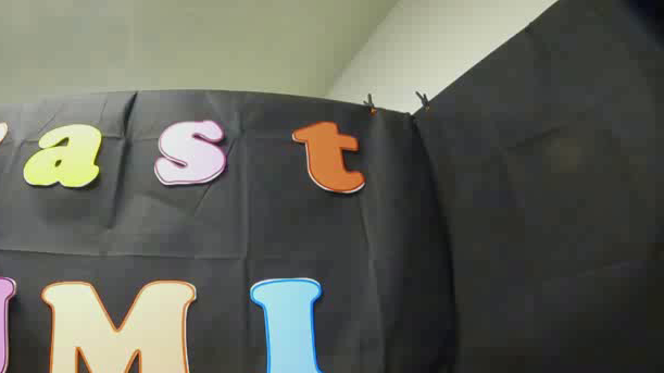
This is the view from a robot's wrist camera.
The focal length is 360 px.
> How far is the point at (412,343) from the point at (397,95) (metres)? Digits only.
1.52
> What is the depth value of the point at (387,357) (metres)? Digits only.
0.73
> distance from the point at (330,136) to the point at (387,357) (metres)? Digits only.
0.75
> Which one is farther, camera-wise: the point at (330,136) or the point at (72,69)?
point at (72,69)
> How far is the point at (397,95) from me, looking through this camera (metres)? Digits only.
1.90
